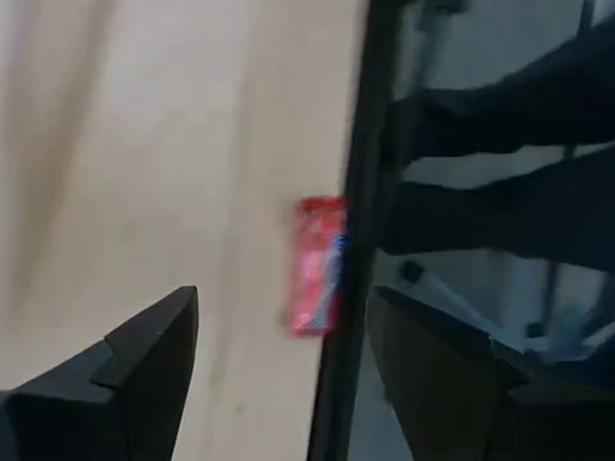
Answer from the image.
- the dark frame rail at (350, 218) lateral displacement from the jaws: right 3.5 cm
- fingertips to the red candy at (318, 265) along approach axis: 7.5 cm
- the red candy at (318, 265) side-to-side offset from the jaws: right 2.0 cm
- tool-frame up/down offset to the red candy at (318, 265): down 2.2 cm
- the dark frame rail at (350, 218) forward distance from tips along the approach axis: 8.5 cm
